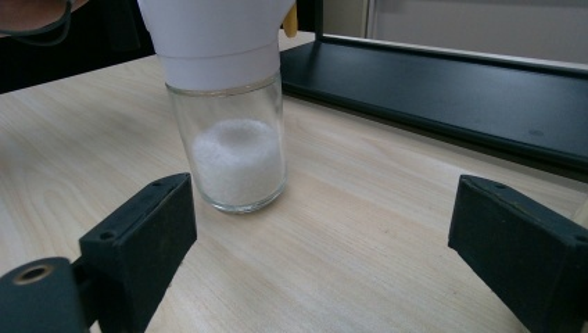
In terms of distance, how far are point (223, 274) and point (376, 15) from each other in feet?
5.953

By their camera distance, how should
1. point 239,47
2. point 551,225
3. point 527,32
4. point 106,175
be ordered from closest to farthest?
point 551,225, point 239,47, point 106,175, point 527,32

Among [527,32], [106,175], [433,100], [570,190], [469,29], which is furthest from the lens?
[469,29]

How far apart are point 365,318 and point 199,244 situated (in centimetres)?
9.5

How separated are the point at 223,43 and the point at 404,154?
0.534ft

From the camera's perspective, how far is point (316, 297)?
14.0cm

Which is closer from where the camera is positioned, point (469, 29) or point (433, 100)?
point (433, 100)

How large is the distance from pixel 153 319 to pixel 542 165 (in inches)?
10.31

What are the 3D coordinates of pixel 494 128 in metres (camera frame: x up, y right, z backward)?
(0.031, 0.162, -0.241)

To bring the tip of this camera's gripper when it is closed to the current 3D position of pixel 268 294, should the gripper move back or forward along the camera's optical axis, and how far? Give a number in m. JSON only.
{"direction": "forward", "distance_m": 0.030}

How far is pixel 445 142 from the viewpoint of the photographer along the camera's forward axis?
0.245 metres

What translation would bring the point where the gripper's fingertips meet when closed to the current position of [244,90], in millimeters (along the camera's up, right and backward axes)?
(42, -32, -29)

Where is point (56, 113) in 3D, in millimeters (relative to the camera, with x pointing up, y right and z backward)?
(59, -263, -332)

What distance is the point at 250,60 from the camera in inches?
5.31

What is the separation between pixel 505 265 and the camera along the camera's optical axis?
0.245ft

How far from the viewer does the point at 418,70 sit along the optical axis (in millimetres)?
361

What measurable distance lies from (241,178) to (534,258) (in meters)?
0.131

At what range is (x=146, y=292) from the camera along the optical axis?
0.223 feet

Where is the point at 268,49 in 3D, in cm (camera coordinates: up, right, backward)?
(5.5, -1.2, -14.1)

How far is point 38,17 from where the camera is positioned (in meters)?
0.227

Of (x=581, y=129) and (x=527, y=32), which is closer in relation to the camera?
(x=581, y=129)

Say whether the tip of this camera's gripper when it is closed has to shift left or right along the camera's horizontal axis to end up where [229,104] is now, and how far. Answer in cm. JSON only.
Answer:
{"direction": "left", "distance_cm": 3.9}

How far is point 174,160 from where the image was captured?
0.241 m

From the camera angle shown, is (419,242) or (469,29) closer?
(419,242)

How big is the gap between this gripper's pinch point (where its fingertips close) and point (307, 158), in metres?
0.123

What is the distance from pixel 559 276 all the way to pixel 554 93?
314 mm

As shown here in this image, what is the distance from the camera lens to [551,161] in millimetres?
200
